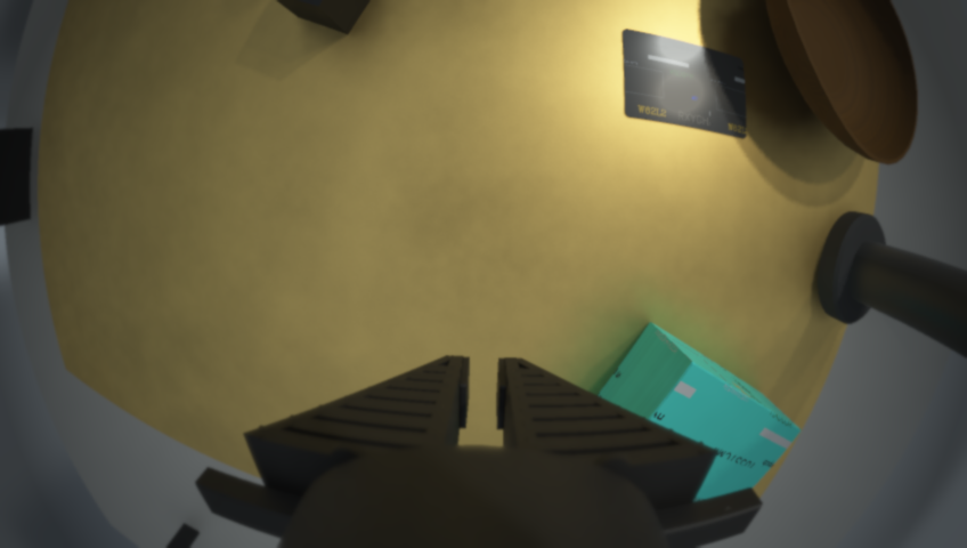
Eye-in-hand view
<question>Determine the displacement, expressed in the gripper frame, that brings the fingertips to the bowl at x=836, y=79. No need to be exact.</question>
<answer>27 cm right, 16 cm up, 9 cm forward</answer>
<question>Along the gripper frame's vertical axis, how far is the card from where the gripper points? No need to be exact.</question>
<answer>12 cm up</answer>
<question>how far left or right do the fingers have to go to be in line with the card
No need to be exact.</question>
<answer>11 cm right</answer>
